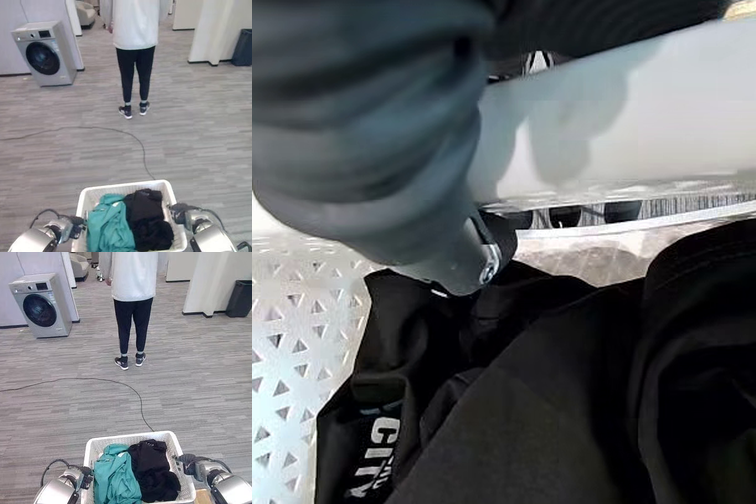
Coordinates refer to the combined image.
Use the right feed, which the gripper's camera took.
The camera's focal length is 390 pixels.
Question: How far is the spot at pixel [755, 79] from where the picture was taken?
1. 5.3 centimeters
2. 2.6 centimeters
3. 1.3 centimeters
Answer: 1.

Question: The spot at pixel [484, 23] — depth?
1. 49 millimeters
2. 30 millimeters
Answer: 1.

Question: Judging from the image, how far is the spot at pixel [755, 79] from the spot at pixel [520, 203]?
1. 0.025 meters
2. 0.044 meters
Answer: 2.

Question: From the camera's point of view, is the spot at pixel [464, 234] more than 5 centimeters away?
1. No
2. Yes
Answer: 2.

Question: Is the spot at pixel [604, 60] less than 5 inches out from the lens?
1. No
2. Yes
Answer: 2.

